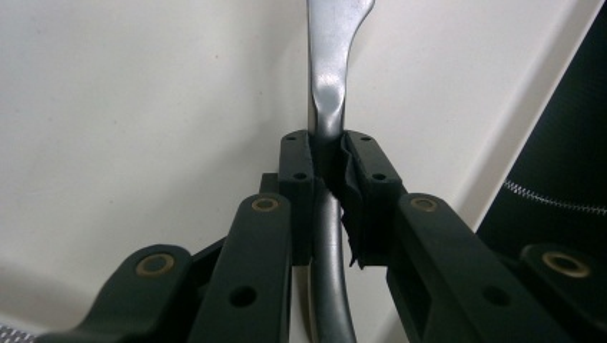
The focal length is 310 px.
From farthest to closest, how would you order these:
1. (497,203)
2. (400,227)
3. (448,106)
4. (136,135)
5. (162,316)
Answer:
(497,203)
(448,106)
(136,135)
(400,227)
(162,316)

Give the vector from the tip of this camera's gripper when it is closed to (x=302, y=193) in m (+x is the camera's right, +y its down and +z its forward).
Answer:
(-0.010, 0.004, -0.033)

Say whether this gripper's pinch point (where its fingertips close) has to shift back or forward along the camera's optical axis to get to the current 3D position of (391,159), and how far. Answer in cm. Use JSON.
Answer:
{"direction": "forward", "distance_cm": 2.8}

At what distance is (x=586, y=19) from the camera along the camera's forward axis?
0.557ft

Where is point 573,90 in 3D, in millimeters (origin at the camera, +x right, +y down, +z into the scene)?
(161, -48, 184)

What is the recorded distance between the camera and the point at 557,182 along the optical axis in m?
0.180

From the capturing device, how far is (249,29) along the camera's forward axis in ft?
0.354

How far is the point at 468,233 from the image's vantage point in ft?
0.209

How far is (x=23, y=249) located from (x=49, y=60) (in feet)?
0.179

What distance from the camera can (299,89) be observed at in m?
0.118

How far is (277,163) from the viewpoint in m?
0.118

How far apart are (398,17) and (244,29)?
6.9 cm

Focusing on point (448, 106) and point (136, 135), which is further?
point (448, 106)

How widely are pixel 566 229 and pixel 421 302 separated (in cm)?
16.9

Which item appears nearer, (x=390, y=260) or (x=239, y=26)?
(x=390, y=260)

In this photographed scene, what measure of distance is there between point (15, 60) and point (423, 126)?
0.485 ft

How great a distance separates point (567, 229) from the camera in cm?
17.9

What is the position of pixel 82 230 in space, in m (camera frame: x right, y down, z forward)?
(-0.068, 0.018, 0.094)

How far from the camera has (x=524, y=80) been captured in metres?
0.168

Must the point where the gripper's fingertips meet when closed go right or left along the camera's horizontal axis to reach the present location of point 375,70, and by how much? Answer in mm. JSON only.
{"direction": "right", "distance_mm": 21}

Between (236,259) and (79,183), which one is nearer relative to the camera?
(236,259)

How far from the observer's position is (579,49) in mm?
184

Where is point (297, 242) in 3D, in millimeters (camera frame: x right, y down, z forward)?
(-2, 19, 83)

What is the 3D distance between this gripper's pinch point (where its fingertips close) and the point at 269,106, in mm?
34

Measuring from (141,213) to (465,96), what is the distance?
153mm

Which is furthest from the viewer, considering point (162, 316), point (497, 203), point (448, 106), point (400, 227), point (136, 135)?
point (497, 203)

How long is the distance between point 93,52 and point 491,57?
6.87 inches
